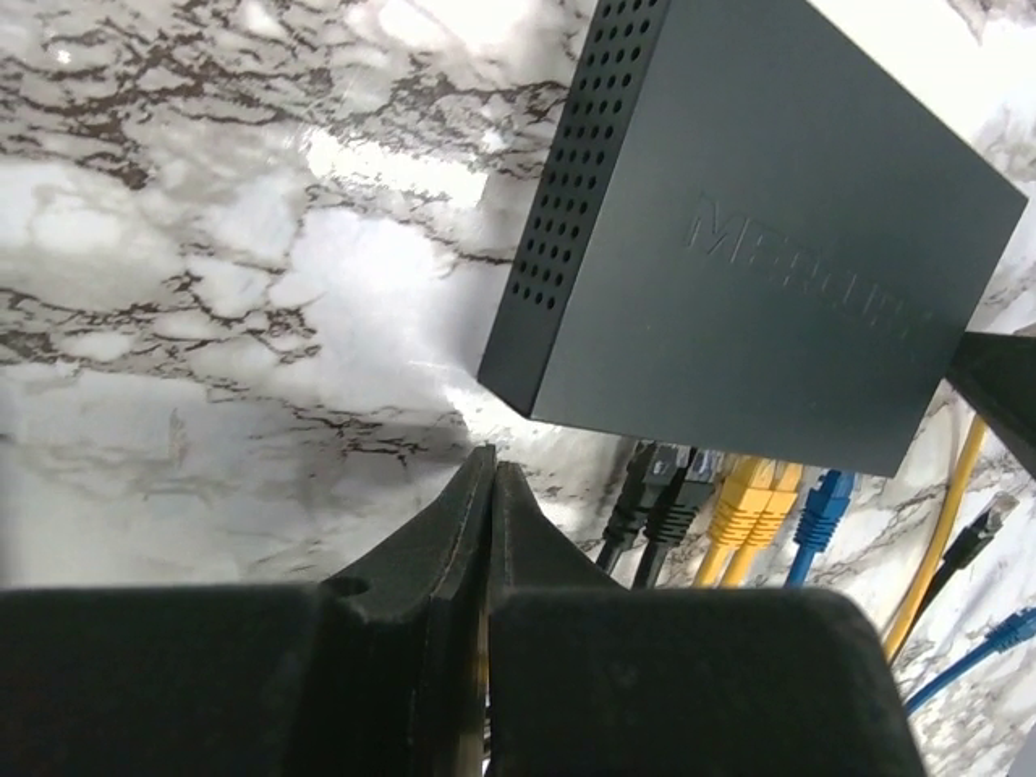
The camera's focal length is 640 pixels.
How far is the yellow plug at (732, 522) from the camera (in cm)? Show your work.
True size: about 1.3 cm
Edge pixels: (714, 513), (750, 531)
Size in the image = sqrt((750 - 714)^2 + (531 - 513)^2) = 40 px
Distance from the camera = focal length * true size / size in the image = 640 * 1.3 / 40 = 20.8 cm
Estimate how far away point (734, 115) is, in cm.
13.0
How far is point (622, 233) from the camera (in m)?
0.126
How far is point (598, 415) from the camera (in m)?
0.139
